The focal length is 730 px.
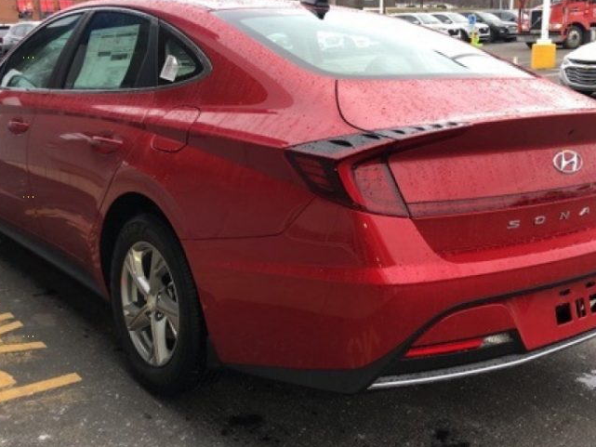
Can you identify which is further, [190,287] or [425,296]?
[190,287]

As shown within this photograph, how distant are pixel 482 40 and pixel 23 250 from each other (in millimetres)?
34420

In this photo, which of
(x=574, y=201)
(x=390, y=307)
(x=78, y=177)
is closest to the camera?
(x=390, y=307)

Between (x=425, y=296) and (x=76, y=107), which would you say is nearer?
(x=425, y=296)

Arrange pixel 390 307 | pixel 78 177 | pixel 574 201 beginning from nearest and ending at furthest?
pixel 390 307, pixel 574 201, pixel 78 177

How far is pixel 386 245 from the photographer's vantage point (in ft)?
7.12

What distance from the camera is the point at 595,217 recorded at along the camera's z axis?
2.64 meters

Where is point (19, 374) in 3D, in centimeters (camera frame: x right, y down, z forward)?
(-123, 66, 321)

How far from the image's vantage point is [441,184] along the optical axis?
7.48ft

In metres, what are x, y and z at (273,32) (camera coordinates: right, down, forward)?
(-0.10, -0.79, 3.01)

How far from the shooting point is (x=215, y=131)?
102 inches

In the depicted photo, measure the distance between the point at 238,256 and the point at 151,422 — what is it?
839mm

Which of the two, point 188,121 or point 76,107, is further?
point 76,107

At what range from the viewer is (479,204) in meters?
2.33

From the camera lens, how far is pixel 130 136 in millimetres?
2979

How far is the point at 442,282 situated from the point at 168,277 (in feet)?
3.79

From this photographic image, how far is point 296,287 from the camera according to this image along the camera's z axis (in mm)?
2301

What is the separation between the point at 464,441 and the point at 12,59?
3343 millimetres

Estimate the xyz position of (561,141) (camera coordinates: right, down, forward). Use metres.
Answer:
(0.91, -0.28, 2.54)

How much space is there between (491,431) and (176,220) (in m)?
1.43

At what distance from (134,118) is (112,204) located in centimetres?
38

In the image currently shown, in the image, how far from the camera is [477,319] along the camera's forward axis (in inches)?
90.3

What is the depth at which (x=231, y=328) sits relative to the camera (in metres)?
2.54
